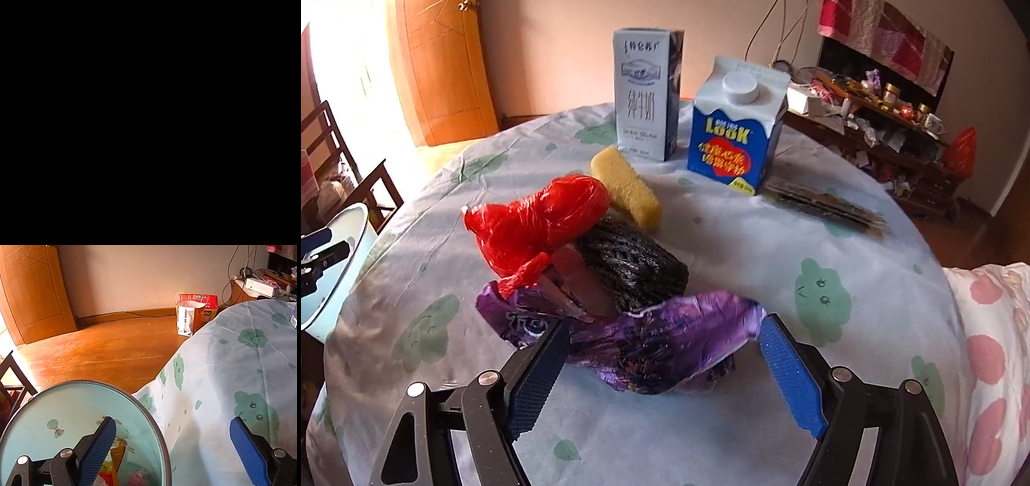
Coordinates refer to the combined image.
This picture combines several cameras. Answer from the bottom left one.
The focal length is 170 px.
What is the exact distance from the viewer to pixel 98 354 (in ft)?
4.288

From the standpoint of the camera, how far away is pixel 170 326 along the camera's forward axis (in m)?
1.485

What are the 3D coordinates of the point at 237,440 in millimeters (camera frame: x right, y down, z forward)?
(56, 48, 91)

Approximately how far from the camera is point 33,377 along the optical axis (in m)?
1.208

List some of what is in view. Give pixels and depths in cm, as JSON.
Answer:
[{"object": "paper bag", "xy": [194, 312], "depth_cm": 120.7}, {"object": "pale green bin", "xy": [35, 414], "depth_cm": 19.7}]

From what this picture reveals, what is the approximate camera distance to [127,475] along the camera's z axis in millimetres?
250

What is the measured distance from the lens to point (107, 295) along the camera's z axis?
1533 millimetres

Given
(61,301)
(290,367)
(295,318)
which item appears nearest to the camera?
(290,367)

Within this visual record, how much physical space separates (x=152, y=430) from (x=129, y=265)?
1548 mm

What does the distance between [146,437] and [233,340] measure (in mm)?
176

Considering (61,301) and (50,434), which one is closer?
(50,434)

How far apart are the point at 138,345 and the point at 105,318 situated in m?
0.602

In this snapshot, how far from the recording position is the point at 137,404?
6.81 inches

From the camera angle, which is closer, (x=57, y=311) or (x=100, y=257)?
(x=100, y=257)

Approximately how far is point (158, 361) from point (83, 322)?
1.040 m

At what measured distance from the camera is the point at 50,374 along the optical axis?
119.7cm

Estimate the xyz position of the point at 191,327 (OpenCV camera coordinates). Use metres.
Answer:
(0.330, -0.300, 1.288)

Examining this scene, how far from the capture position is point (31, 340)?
167.4 centimetres
